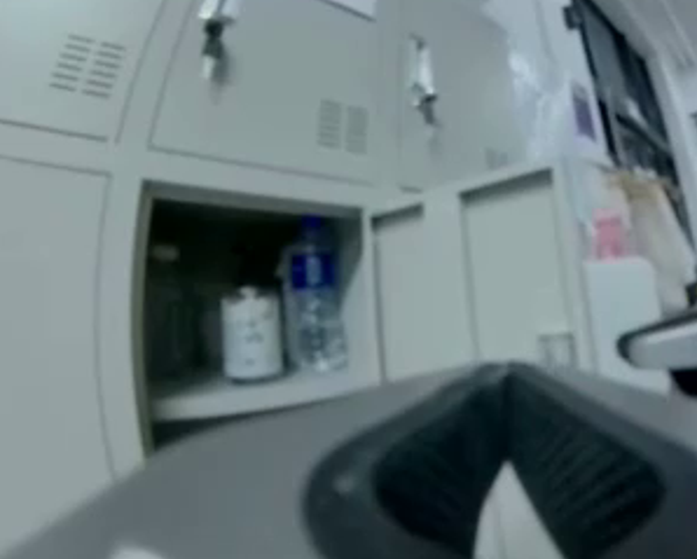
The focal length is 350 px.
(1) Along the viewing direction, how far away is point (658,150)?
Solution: 10.2ft from the camera.
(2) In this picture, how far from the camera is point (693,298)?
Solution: Looks like 3.6ft.
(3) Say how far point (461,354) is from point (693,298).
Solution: Best guess: 5.2ft.
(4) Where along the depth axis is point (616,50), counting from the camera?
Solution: It's about 9.9ft away.
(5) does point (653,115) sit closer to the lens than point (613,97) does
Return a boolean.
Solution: False
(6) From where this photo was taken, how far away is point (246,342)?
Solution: 1.5ft, roughly.
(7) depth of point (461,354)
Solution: Depth: 1.1ft.
